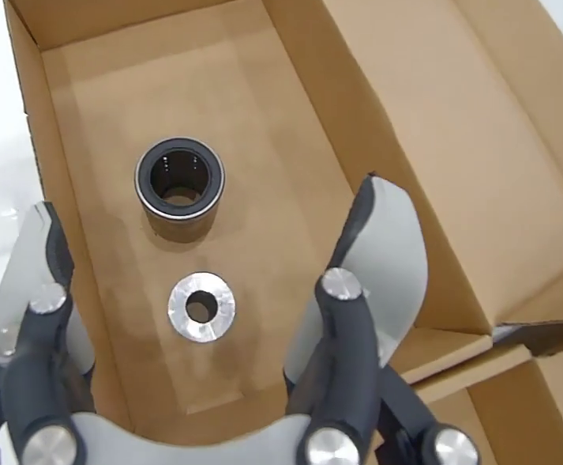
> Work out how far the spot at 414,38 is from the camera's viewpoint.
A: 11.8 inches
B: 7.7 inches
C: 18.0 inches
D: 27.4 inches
A
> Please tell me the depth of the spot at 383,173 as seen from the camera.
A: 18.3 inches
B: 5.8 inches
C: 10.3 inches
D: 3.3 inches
C
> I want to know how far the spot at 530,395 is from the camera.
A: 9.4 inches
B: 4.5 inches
A
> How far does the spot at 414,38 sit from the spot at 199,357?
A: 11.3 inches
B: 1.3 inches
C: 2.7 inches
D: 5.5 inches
A
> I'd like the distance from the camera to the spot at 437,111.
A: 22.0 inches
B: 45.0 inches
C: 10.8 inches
C
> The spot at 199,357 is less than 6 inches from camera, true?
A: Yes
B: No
B
